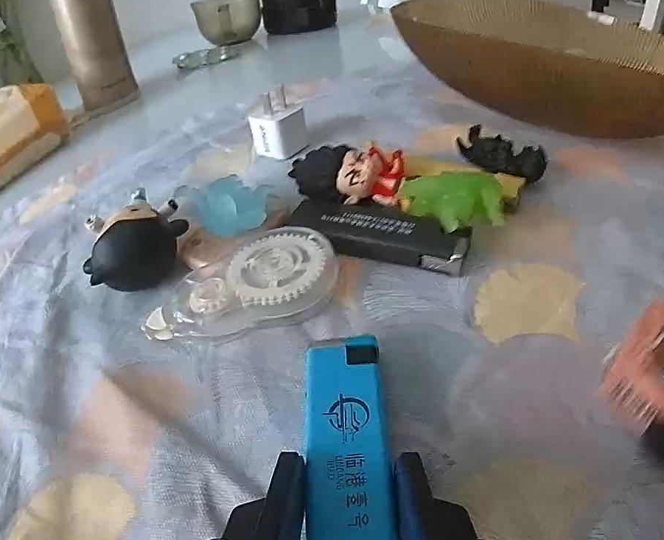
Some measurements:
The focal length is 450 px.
farthest of the correction tape located at [256, 285] and the small metal bowl located at [226, 16]: small metal bowl
the white charger located at [278, 127] camera distance (m): 0.261
nearest to cam (the brown woven bowl located at [558, 64]|the gold flask located at [90, 35]): brown woven bowl
farthest of the blue lighter located at [349, 448] and the black lighter located at [388, 234]: black lighter
depth at the point at [247, 173] (m): 0.269
straight-line distance the black lighter located at [388, 234] to the small metal bowl located at [226, 16] (m): 0.543
